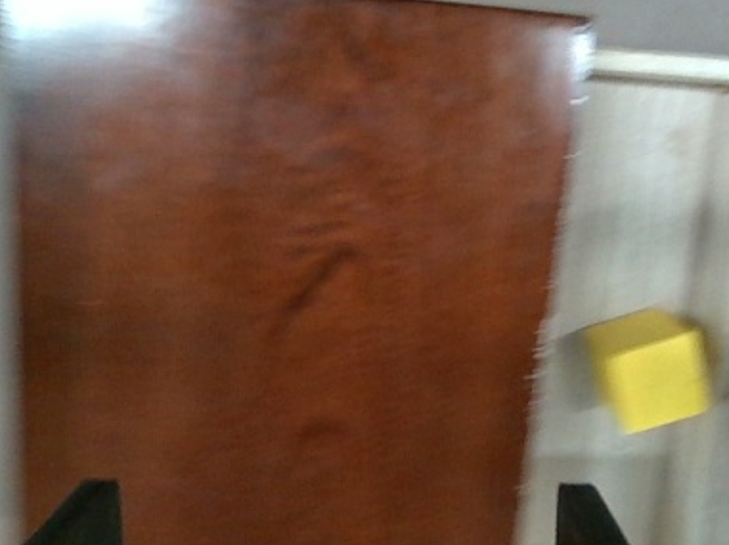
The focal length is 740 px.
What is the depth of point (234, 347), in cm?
35.6
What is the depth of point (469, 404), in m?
0.364
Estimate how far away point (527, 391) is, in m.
0.363
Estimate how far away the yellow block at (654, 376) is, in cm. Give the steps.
True size ≈ 6.7 cm
Edge pixels: (635, 312), (669, 423)
Apparent size = √((669 − 635)² + (423 − 312)²) = 116 px
Depth = focal length × true size / apparent size = 740 × 6.7 / 116 = 42.7 cm
